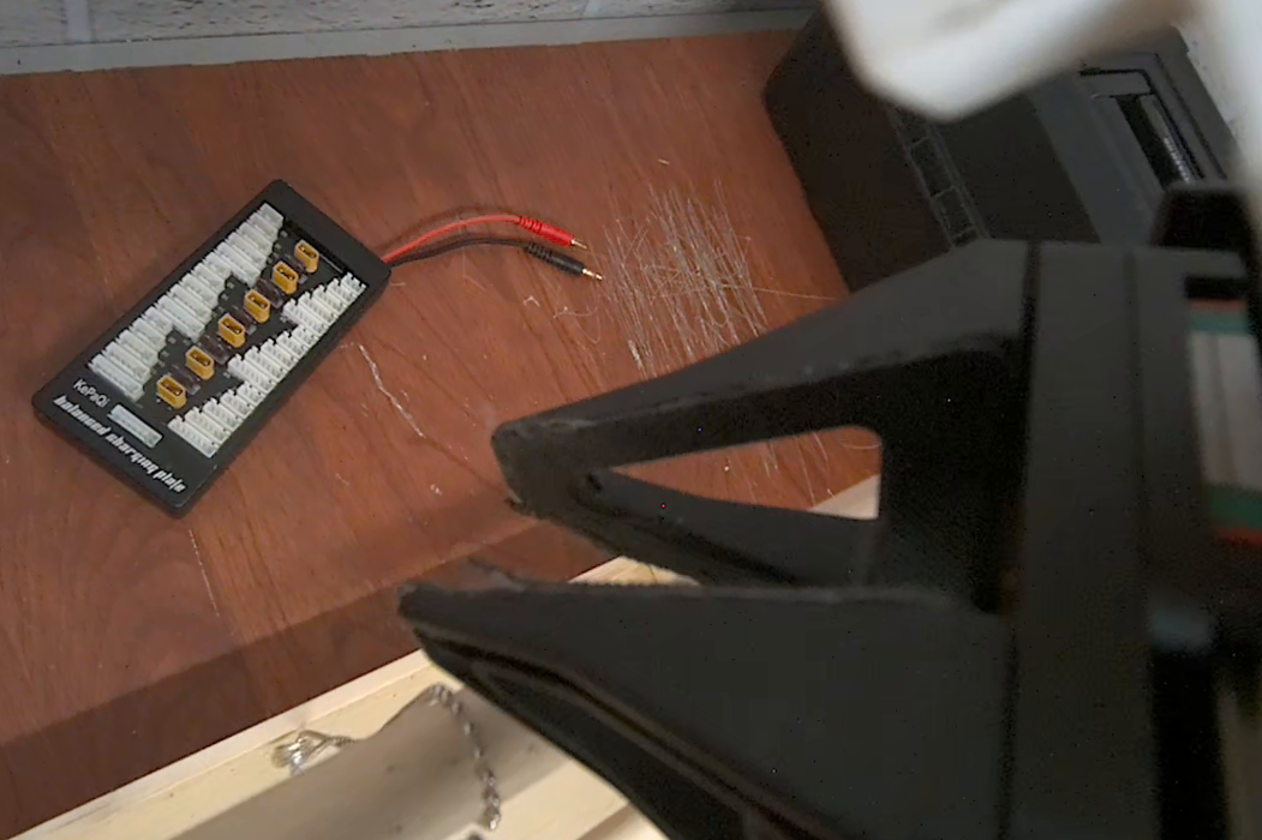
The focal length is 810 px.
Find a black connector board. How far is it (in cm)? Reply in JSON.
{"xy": [175, 385], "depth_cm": 33.8}
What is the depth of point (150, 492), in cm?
32.3
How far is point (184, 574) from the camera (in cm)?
33.3
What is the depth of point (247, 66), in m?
0.421
